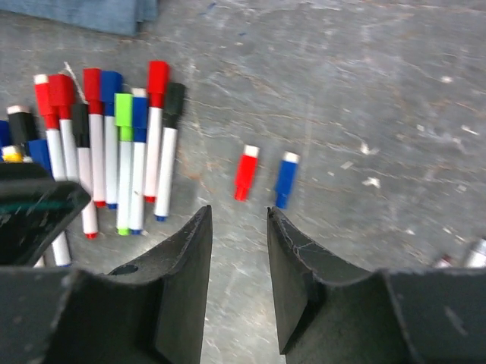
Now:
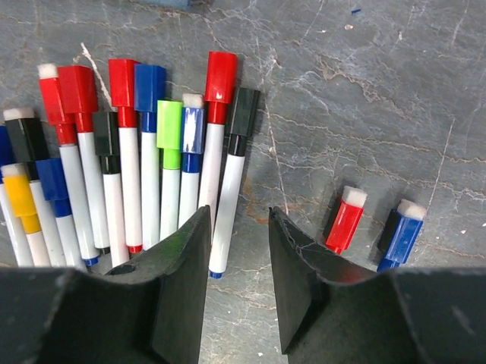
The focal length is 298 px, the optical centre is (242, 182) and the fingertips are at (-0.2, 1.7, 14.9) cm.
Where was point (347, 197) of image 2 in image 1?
[249, 154]
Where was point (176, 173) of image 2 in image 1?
[130, 143]
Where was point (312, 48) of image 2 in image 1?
[217, 57]
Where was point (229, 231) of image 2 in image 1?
[169, 186]
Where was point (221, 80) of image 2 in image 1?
[158, 79]
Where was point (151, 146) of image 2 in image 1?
[111, 126]
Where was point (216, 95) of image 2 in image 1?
[155, 88]
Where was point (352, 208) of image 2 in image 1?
[254, 162]
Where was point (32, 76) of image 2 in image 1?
[29, 85]
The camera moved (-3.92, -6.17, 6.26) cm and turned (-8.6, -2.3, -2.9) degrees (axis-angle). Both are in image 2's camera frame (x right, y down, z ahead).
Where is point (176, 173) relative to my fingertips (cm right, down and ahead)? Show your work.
Same point in image 1: (130, 143)
Lens distortion: small
Corrected for the turn = (130, 143) rotated by (8.6, 2.3, 2.9) degrees = (143, 92)
Disparity in y = 92 − 173 = -81 px
Pixels from centre = 92 − 182 = -90 px
Depth = (focal length × move down − pixels from centre × move ahead) / disparity = (298 × (-6.17) − (-90) × 6.26) / (-81) = (-1838.66 − (-563.4)) / (-81) = -1275.26 / (-81) = 15.7 cm
Right of the camera = (x − centre x) × depth / focal length = (176 − 242) × 15.7 / 298 = -3.5 cm
Down from the camera = (y − centre y) × depth / focal length = (173 − 182) × 15.7 / 298 = -0.5 cm
From the fingertips = (right, down, depth) − fingertips = (-3.5, -0.5, 15.7) − (-0.2, 1.7, 14.9) = (-3.3, -2.2, 0.8) cm
Between the fingers? no
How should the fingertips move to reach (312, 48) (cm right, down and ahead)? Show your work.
Same point in image 1: (217, 57)
Lens distortion: small
Corrected for the turn = (217, 57) rotated by (8.6, 2.3, 2.9) degrees = (236, 0)
Disparity in x = 236 − 312 = -76 px
Pixels from centre = 236 − 242 = -6 px
Depth = (focal length × move right − pixels from centre × move ahead) / disparity = (298 × (-3.92) − (-6) × 6.26) / (-76) = (-1168.16 − (-37.56)) / (-76) = -1130.6 / (-76) = 14.9 cm
Right of the camera = (x − centre x) × depth / focal length = (312 − 242) × 14.9 / 298 = 3.5 cm
Down from the camera = (y − centre y) × depth / focal length = (48 − 182) × 14.9 / 298 = -6.7 cm
From the fingertips = (right, down, depth) − fingertips = (3.5, -6.7, 14.9) − (-0.2, 1.7, 14.9) = (3.7, -8.4, 0.0) cm
Between the fingers? no
